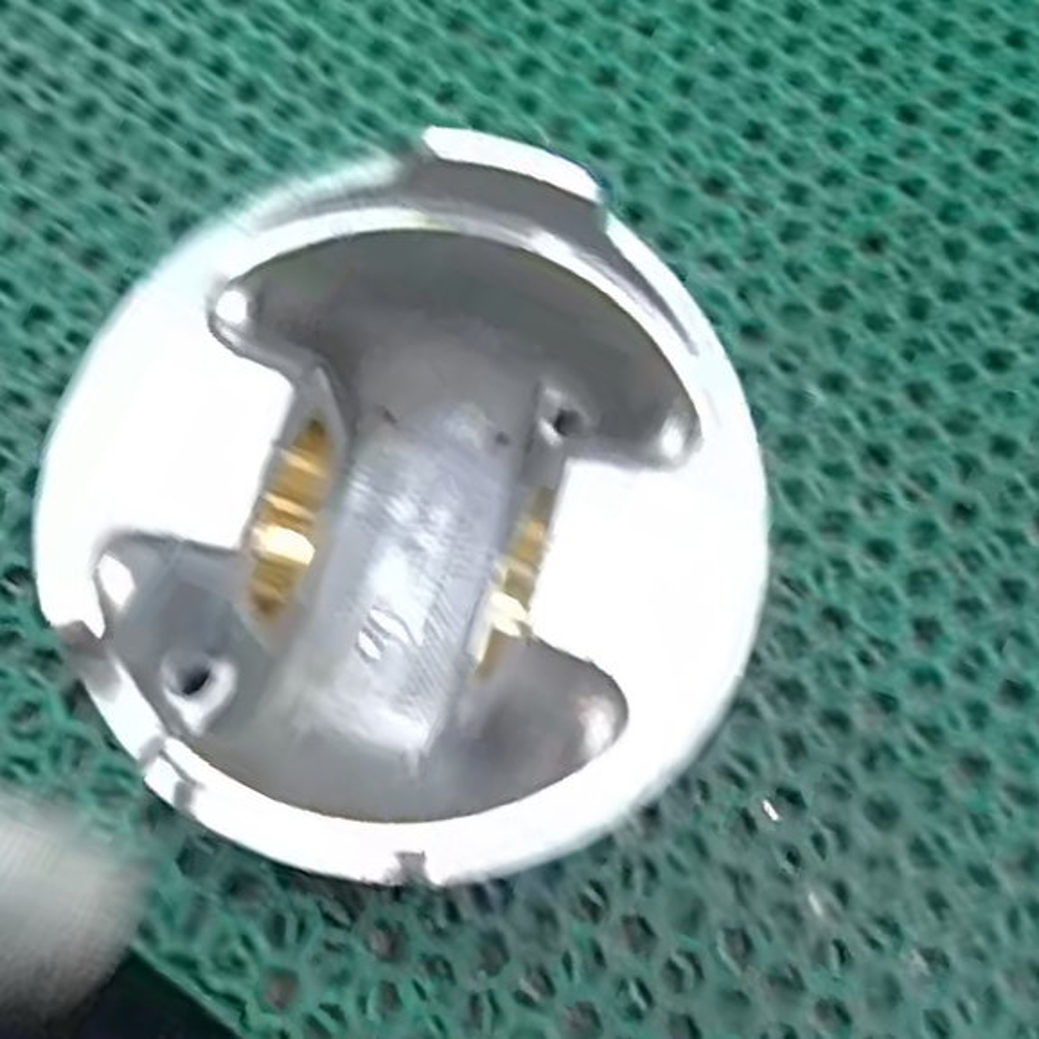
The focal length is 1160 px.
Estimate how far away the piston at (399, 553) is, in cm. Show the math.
Endpoints: (427, 128), (427, 885)
Actual size ≈ 14.1 cm
Size in pixels = 885 - 128 = 757 px
Depth = focal length * actual size / size in pixels = 1160 * 14.1 / 757 = 21.6 cm
